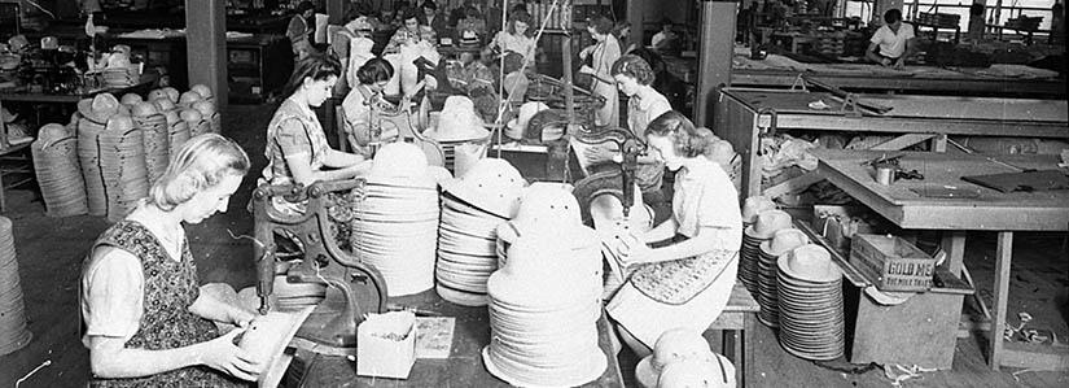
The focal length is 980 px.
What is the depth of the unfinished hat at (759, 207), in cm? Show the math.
Edge pixels: (742, 220), (773, 201)
Physical size ≈ 19.8 cm
Size in pixels = √((773 - 742)² + (220 - 201)²) = 36 px
Depth = focal length × physical size / size in pixels = 980 × 19.8 / 36 = 539.0 cm
